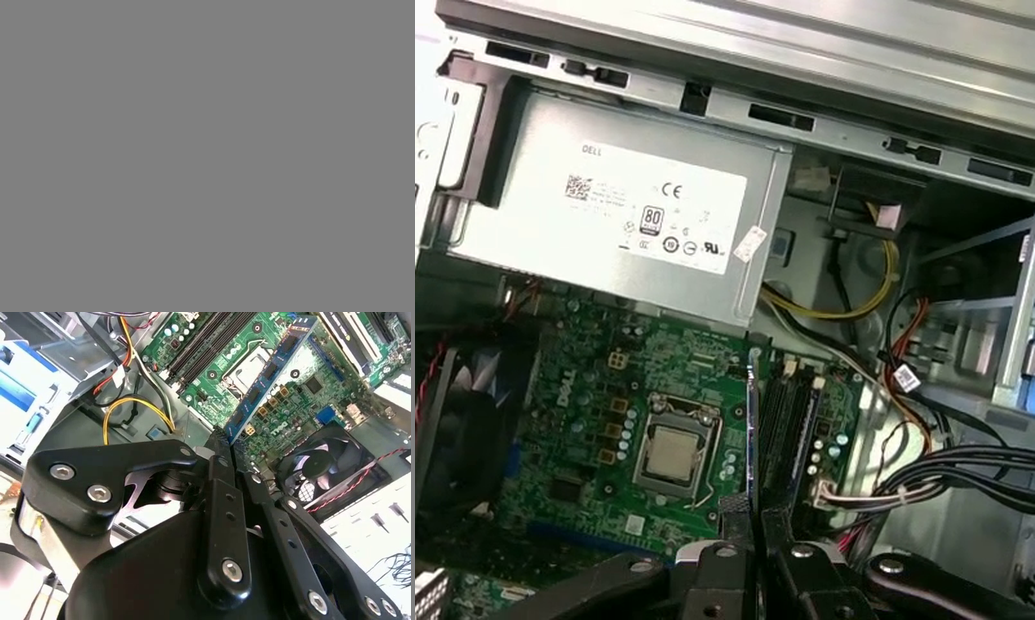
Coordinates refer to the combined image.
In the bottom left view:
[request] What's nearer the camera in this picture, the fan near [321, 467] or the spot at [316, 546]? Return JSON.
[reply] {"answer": "spot at [316, 546]"}
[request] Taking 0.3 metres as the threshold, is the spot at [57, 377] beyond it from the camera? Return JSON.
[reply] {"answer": false}
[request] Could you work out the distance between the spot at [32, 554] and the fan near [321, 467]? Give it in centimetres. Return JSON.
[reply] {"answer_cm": 26.3}
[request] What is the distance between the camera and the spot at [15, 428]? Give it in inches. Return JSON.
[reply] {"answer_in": 7.8}
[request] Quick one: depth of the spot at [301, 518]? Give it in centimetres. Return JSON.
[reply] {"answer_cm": 10.9}
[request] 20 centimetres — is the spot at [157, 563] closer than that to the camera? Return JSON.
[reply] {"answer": true}
